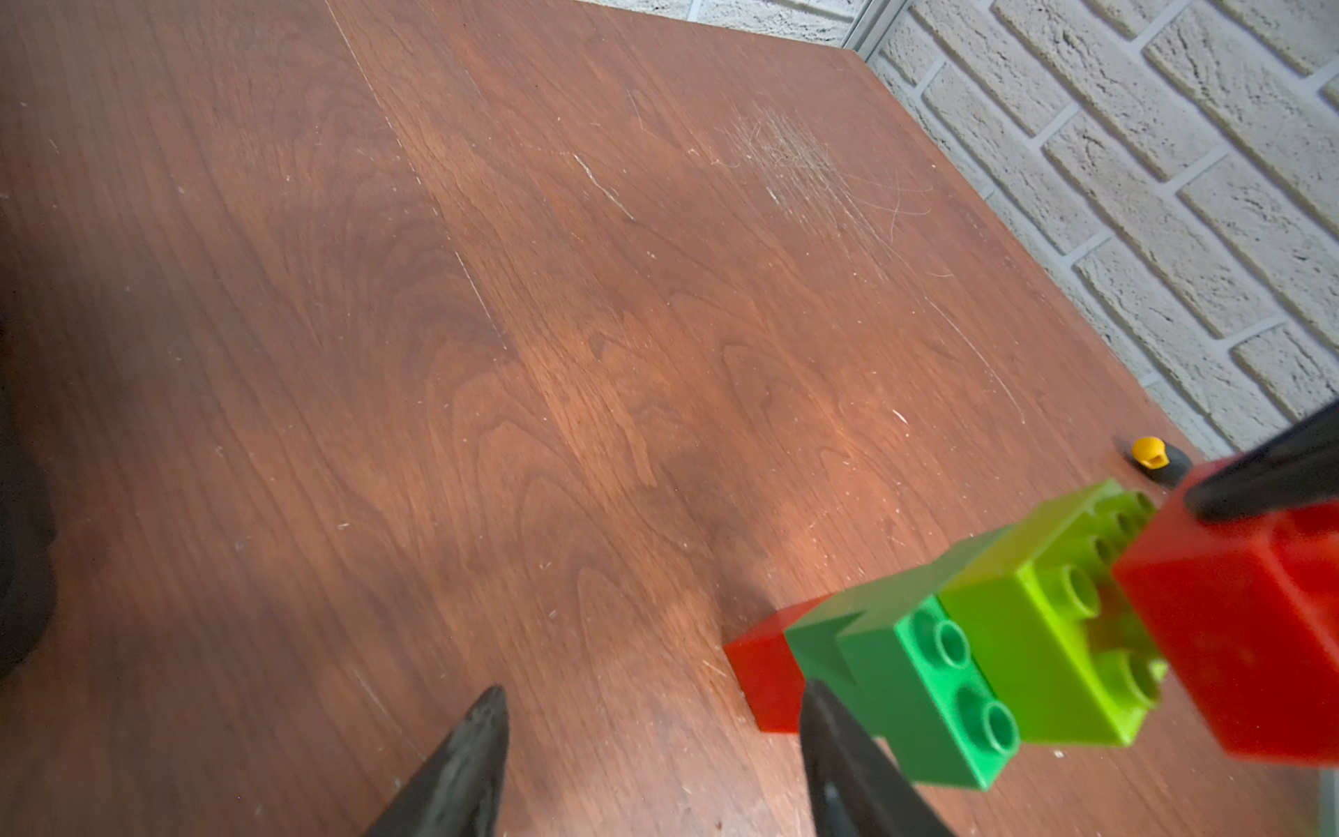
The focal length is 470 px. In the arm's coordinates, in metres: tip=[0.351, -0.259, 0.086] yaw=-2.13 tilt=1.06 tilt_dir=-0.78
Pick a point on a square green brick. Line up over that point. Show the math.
Square green brick: pixel (1071, 664)
Where the gripper would land: (577, 713)
Offset right in the image ≈ 0.063 m
Offset up in the image ≈ 0.004 m
Image right, in the arm's axes = (cos(yaw), sin(yaw)) = (cos(-2.13), sin(-2.13)) = (-0.531, -0.848)
Image up, in the arm's axes = (-sin(yaw), cos(yaw)) = (0.848, -0.531)
Move = offset right × image right + offset up × image up = 0.063 × (-0.531, -0.848) + 0.004 × (0.848, -0.531) = (-0.030, -0.056) m
New position = tip + move = (0.351, -0.259) + (-0.030, -0.056) = (0.321, -0.315) m
Length of the move = √((-0.030)² + (-0.056)²) = 0.064 m
Lined up before moving (within 0.02 m)? 0.064 ≥ 0.02, so no
